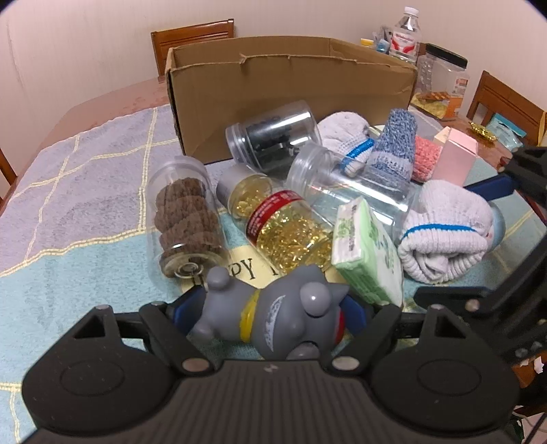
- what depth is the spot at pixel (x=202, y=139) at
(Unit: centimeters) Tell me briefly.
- The camera is separated from the spot at pixel (x=202, y=139) by 23.0 cm.
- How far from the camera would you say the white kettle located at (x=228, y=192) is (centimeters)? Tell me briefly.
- The camera can't see the white kettle from here.
